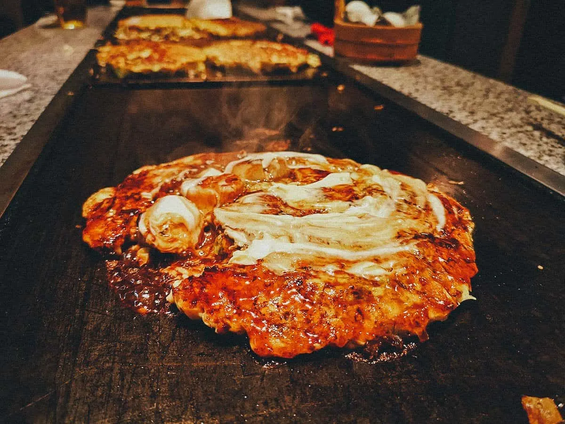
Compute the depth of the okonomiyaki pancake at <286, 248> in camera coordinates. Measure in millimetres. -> It's 238 millimetres away.
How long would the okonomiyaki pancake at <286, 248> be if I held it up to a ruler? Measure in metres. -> close to 0.210 metres
